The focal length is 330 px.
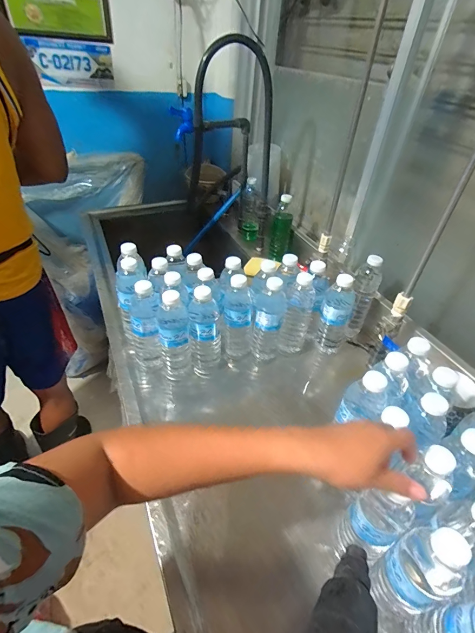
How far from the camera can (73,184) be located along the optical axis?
1354mm

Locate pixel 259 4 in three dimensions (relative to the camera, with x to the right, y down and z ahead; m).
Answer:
(0.074, -1.053, 1.107)

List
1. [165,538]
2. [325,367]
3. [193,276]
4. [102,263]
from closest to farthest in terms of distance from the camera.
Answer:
[165,538], [193,276], [325,367], [102,263]

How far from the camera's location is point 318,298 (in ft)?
2.30

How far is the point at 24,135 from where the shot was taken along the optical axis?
2.279 feet

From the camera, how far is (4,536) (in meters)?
0.20

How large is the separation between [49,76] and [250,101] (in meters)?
0.73

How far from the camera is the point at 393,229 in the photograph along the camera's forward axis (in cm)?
80.8

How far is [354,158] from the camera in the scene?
0.88 meters

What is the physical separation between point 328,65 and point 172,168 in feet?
2.49

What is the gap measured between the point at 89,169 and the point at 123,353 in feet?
3.13

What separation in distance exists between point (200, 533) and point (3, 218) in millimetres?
713

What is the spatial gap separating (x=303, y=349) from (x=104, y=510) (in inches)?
21.18

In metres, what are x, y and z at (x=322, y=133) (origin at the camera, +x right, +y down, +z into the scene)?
(0.265, -0.567, 1.020)

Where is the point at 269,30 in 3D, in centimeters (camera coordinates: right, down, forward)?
(11.0, -97.7, 112.0)

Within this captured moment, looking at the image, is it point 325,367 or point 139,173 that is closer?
point 325,367

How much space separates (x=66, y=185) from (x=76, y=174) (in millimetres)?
58

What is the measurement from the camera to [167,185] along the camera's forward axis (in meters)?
1.54

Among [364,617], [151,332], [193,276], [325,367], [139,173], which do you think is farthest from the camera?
[139,173]

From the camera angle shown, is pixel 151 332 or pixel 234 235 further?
pixel 234 235

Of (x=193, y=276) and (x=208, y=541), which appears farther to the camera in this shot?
(x=193, y=276)

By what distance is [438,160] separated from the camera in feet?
2.32

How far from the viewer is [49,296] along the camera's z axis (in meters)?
0.91
